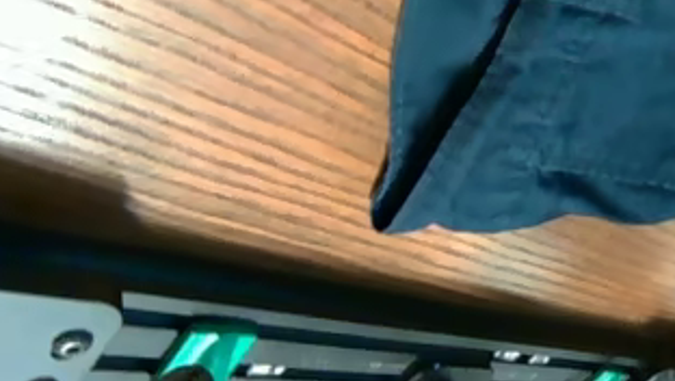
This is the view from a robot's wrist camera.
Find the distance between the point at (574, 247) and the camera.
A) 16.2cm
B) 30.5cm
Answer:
B)
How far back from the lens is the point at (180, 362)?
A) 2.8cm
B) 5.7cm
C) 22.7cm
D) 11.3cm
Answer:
C)
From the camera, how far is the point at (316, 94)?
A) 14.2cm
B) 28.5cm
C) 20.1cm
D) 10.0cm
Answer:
C)
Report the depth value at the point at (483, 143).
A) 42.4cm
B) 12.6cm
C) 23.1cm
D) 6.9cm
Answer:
C)
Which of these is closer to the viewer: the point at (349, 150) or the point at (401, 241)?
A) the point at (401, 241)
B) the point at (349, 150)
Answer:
B)
